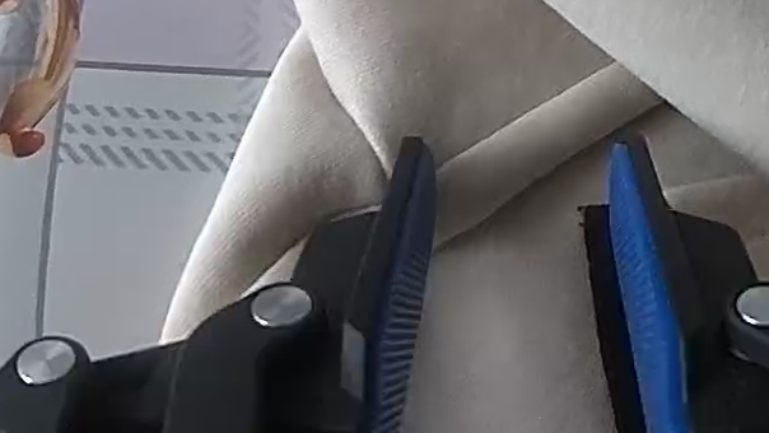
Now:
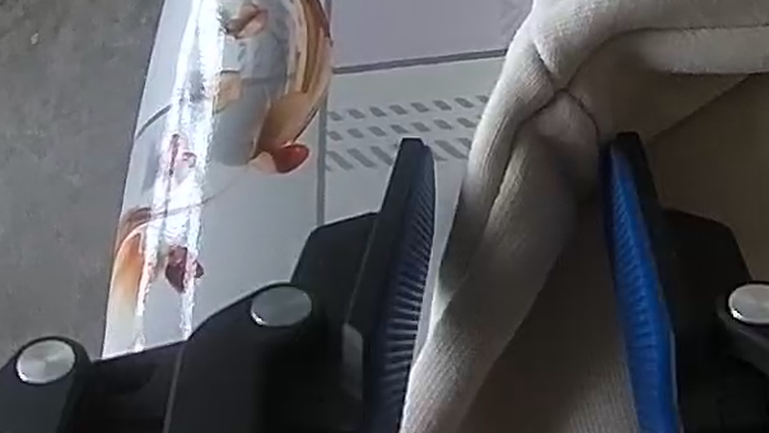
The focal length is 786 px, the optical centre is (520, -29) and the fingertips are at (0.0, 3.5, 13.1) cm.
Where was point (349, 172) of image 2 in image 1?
[78, 167]
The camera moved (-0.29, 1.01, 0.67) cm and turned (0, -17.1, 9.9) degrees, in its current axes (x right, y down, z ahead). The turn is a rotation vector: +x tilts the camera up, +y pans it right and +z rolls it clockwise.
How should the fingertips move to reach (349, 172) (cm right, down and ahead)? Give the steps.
Same point in image 1: (78, 167)
Lens distortion: too large to triangulate
Estimated depth ≈ 13.7 cm
Right of the camera ≈ -3.1 cm
Down from the camera ≈ 3.6 cm
Offset = (right, down, depth) - fingertips = (-3.1, 3.6, 13.7) - (0.0, 3.5, 13.1) = (-3.1, 0.1, 0.6) cm
Is that point where the fingertips would close? maybe
